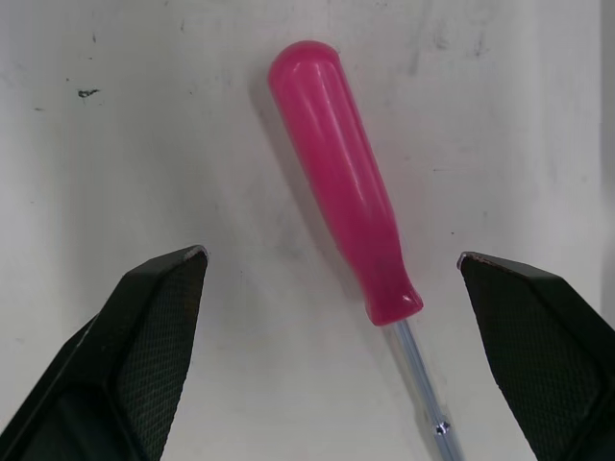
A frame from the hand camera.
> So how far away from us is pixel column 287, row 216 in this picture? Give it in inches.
4.7
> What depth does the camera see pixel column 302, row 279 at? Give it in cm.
12.7
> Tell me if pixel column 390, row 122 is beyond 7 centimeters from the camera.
Yep.
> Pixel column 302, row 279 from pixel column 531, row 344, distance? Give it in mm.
72
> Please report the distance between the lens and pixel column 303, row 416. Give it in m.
0.143
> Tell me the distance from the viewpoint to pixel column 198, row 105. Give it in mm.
109
